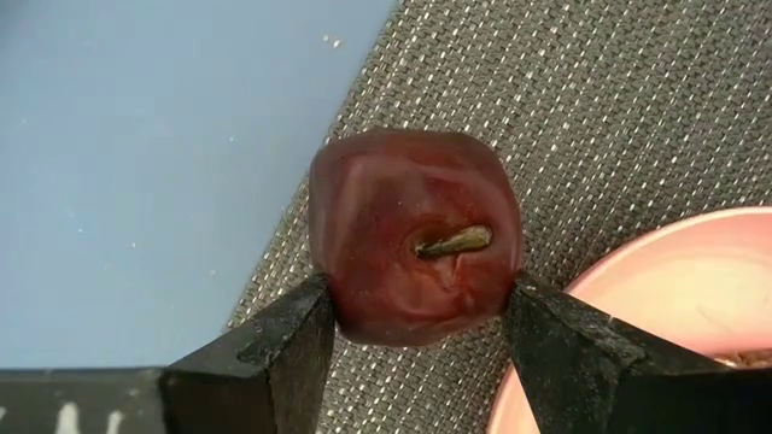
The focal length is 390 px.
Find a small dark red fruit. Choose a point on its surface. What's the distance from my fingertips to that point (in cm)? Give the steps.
Where the fingertips would meet: at (425, 289), depth ≈ 11.0 cm
Small dark red fruit: at (415, 235), depth ≈ 8.8 cm
Forward = object depth − fingertip depth = 8.8 − 11.0 = -2.2 cm
Right of the fingertips ≈ -0.4 cm
Down from the fingertips ≈ -1.6 cm
Total distance = √(forward² + right² + down²) = √((-2.2)² + (-0.4)² + (-1.6)²) = 2.7 cm
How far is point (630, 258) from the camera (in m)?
0.125
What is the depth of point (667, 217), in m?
0.153
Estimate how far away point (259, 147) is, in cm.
14.0
